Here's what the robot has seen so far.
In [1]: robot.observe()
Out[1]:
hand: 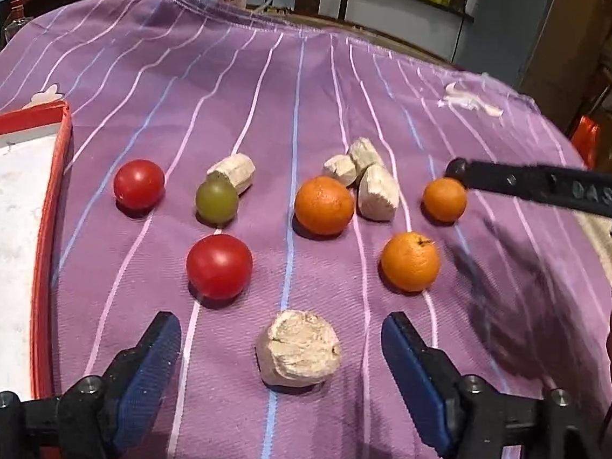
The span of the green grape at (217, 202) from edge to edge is 2.7 centimeters.
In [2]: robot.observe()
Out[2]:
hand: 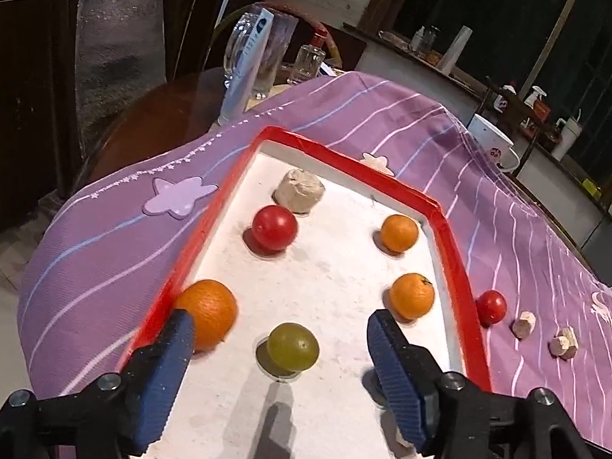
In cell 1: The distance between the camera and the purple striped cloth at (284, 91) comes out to 32.9 centimeters.
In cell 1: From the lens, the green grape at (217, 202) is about 18.4 centimeters away.
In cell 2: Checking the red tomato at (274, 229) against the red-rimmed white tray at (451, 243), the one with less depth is the red tomato.
